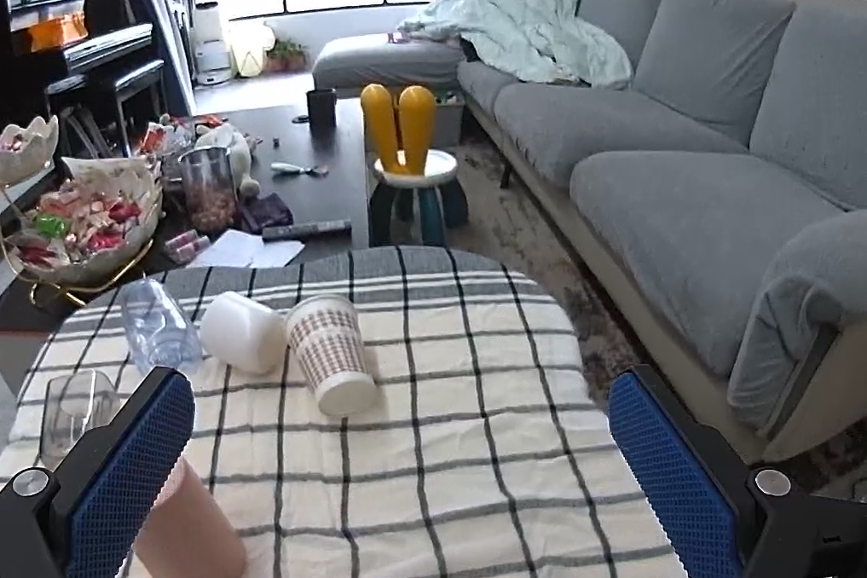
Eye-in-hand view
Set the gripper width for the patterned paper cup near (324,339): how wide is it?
About 2.2 in across.
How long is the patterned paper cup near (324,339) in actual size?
Looks like 4.1 in.
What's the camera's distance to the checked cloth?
It's 11.3 in away.
